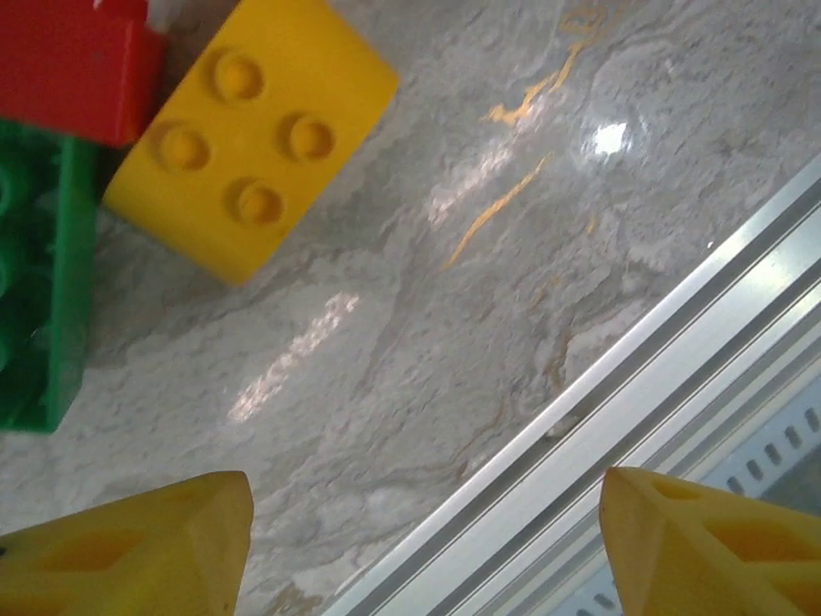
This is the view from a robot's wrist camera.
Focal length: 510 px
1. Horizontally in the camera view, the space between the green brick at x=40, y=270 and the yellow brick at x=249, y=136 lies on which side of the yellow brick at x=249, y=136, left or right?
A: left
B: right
A
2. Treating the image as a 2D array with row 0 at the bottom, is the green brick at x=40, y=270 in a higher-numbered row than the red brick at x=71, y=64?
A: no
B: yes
A
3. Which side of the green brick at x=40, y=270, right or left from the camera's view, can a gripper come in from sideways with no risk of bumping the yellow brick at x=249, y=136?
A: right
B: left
B
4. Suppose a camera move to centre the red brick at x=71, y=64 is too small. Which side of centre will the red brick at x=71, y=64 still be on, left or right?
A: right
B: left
B
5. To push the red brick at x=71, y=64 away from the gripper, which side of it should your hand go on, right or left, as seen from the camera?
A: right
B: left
A
